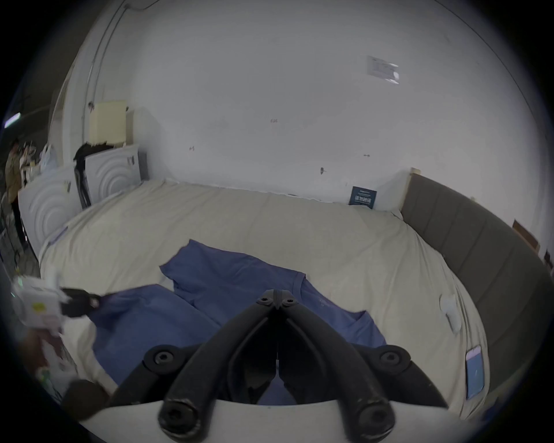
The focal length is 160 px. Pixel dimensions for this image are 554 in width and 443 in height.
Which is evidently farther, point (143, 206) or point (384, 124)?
point (384, 124)

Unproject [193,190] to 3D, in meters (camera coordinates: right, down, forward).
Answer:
(-0.511, -0.190, 0.913)

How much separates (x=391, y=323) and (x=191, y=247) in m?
0.576

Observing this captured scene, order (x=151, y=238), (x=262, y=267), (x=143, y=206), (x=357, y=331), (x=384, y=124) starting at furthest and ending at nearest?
1. (x=384, y=124)
2. (x=143, y=206)
3. (x=151, y=238)
4. (x=262, y=267)
5. (x=357, y=331)

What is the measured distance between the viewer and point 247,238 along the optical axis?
0.538 m

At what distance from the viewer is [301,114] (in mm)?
860

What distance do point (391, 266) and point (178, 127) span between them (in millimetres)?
1588

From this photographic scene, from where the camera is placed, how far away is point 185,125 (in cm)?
100.7

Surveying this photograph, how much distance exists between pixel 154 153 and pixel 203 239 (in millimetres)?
1309

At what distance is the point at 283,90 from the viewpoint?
80.6 centimetres

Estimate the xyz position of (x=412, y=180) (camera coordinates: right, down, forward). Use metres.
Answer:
(0.839, -0.257, 0.772)

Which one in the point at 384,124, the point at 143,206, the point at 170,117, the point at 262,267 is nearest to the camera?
the point at 262,267

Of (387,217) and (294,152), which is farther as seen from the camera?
(294,152)

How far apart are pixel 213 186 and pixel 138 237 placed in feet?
2.117

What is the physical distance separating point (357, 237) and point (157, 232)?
2.489 ft

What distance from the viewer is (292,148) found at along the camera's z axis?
3.157 ft

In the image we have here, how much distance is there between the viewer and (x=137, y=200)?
71.6 centimetres

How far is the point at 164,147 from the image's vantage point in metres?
1.118

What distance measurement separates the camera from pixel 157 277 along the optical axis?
1.100 ft

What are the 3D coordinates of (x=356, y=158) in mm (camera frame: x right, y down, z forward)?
(500, -398, 911)

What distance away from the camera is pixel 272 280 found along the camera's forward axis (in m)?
0.377

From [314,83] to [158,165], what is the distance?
1.437 m

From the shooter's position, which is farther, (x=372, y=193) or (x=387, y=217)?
(x=372, y=193)
